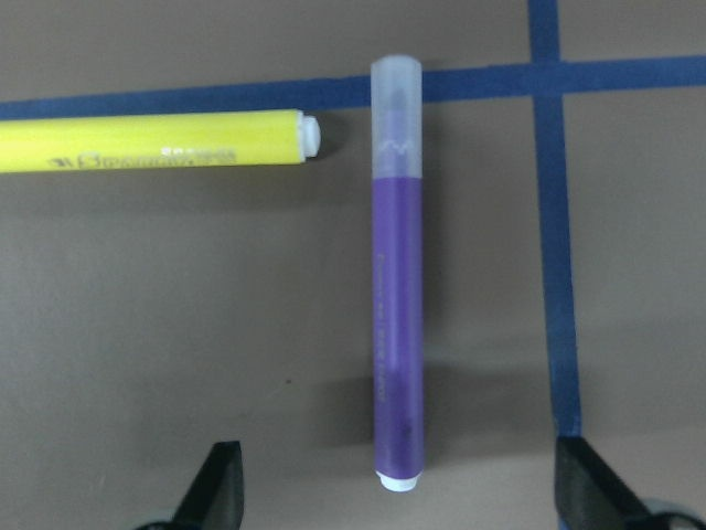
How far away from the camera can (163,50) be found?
162 mm

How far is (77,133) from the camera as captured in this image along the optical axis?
0.498 ft

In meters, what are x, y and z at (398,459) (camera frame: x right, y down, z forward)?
(0.013, 0.061, 0.160)

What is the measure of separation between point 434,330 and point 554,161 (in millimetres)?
68

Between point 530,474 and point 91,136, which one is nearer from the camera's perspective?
point 91,136

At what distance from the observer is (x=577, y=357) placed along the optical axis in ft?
0.562

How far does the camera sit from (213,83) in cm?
16.3

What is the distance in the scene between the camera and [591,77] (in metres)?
0.167

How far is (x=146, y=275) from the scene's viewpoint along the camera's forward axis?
6.49 inches

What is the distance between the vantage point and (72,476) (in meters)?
0.167

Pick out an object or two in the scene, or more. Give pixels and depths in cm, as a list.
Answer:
- pen (397, 320): 15.7 cm

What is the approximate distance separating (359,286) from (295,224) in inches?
1.14

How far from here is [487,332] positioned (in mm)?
170

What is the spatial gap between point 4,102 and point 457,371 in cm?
16.9

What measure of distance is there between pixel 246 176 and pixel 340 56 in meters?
0.049

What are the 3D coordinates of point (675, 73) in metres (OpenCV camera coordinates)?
(0.105, -0.063, 0.168)
